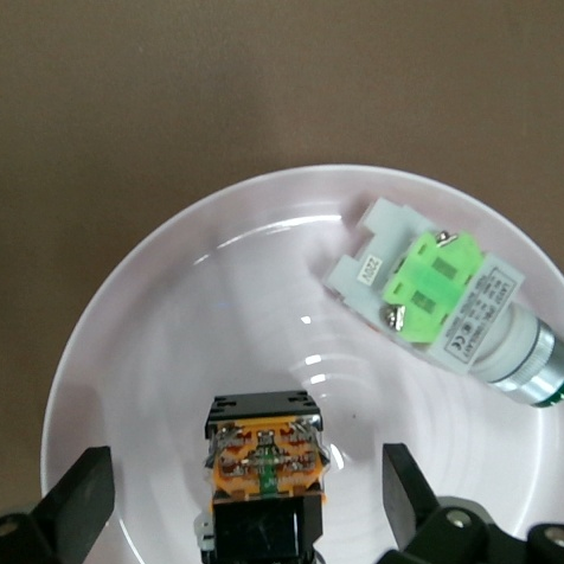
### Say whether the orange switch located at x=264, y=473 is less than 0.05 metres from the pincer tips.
yep

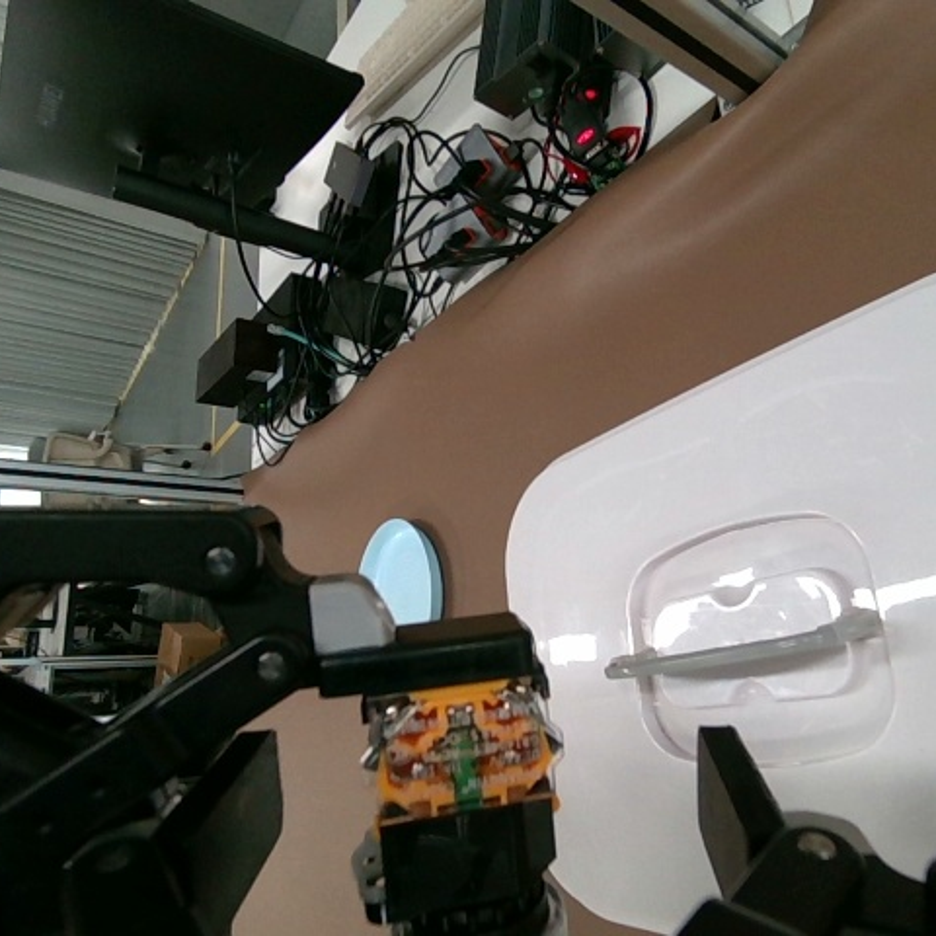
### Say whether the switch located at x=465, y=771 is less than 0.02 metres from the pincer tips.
nope

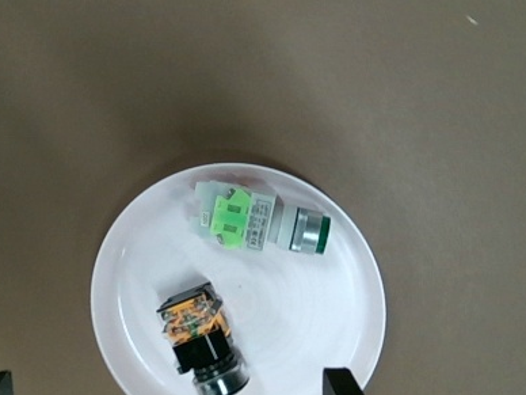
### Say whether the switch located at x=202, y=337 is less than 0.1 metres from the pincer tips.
nope

